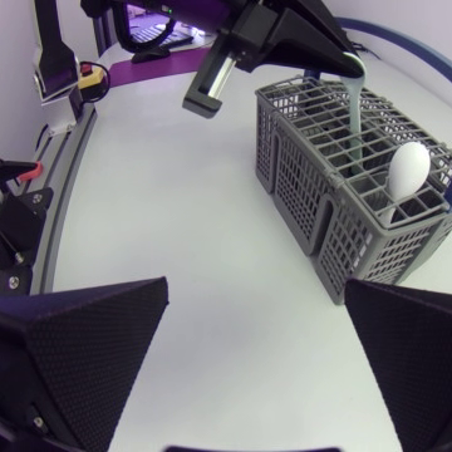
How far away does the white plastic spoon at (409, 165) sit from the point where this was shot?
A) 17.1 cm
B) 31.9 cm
A
